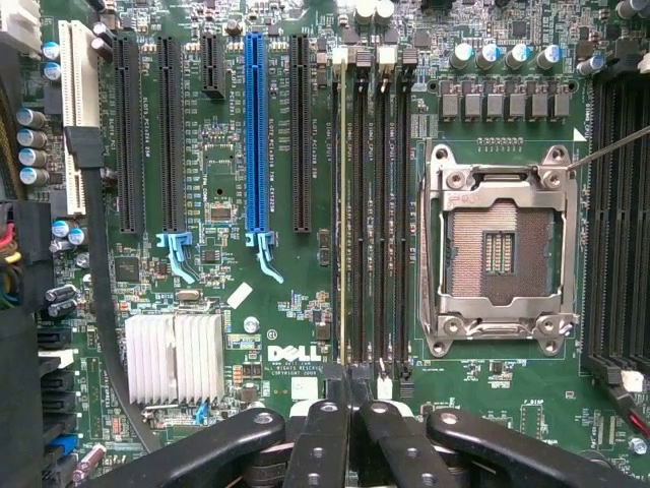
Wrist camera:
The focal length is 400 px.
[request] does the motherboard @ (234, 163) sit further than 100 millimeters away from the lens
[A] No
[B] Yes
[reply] [B]
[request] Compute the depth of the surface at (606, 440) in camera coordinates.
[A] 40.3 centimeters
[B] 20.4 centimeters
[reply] [B]
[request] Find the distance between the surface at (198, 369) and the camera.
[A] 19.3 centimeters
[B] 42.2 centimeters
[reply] [A]
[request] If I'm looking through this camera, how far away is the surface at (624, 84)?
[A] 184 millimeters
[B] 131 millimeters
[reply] [A]
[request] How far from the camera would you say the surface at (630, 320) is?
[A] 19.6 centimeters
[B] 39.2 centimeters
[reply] [A]
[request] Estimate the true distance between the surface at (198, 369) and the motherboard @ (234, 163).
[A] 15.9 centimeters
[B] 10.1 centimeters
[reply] [B]
